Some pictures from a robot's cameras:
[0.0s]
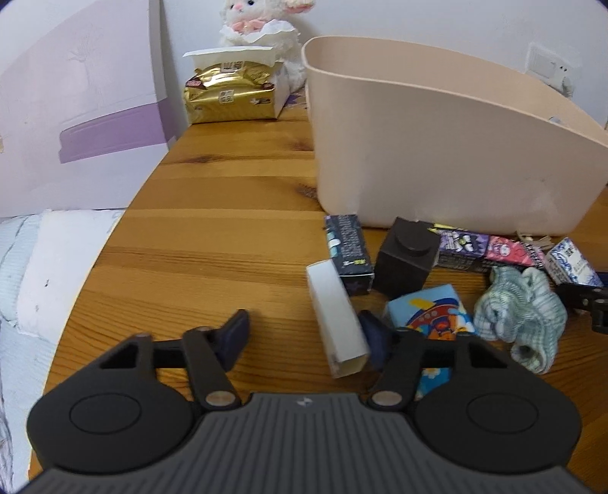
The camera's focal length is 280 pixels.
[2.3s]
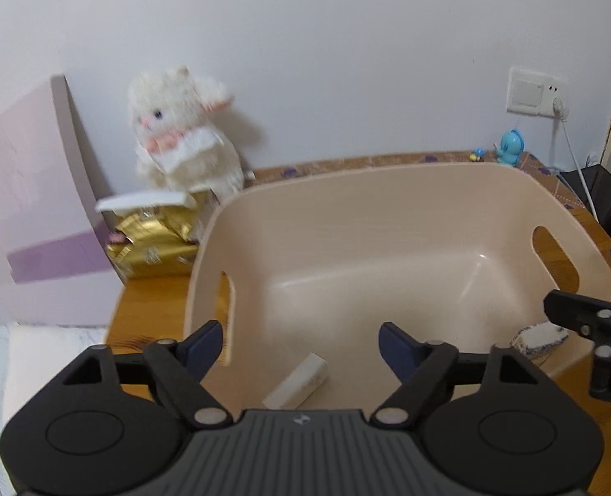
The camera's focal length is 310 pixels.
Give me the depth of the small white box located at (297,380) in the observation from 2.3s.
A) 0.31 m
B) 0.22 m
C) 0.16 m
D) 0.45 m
B) 0.22 m
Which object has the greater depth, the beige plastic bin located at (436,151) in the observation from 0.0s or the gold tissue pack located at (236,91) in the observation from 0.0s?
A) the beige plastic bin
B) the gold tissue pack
B) the gold tissue pack
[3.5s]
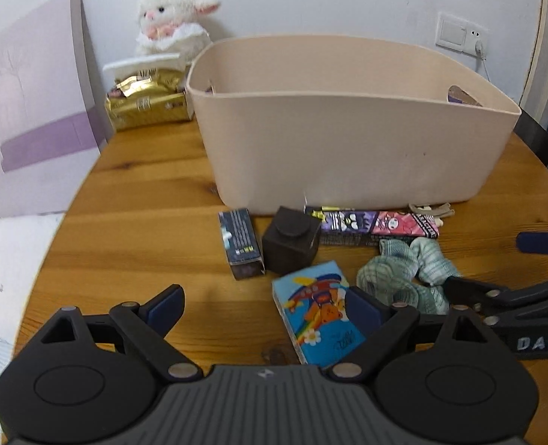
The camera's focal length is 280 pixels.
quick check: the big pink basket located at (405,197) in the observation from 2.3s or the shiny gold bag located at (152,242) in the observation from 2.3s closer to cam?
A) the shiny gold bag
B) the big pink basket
B) the big pink basket
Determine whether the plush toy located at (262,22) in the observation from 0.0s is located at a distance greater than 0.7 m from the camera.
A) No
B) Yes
A) No
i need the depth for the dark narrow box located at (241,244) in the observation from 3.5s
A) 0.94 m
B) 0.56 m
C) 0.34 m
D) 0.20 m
D) 0.20 m
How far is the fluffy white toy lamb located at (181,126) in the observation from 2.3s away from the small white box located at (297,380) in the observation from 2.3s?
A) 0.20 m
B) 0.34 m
B) 0.34 m
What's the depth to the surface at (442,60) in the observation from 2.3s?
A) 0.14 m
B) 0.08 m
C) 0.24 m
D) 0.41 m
D) 0.41 m
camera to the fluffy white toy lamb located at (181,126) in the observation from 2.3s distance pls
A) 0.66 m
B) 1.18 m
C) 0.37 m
C) 0.37 m
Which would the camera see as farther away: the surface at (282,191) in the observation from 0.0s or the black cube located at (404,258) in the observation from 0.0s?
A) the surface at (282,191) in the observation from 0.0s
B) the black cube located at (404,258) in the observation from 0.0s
A) the surface at (282,191) in the observation from 0.0s
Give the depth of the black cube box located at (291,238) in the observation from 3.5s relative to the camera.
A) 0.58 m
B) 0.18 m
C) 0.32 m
B) 0.18 m
